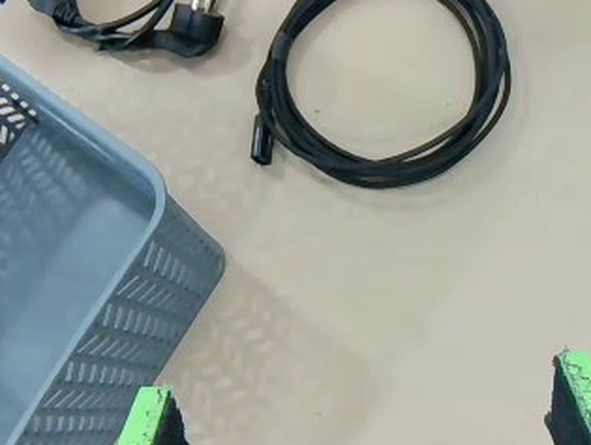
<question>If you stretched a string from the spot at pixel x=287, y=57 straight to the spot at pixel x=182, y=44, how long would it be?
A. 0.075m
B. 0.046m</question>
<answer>A.</answer>
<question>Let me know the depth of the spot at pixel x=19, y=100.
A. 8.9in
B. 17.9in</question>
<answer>B.</answer>
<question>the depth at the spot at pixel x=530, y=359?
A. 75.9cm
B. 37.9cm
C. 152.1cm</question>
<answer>B.</answer>
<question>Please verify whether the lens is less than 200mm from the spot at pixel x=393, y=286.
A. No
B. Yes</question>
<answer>A.</answer>
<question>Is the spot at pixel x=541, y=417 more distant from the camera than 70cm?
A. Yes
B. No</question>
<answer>B.</answer>
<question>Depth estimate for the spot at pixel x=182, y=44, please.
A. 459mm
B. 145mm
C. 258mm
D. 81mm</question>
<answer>A.</answer>
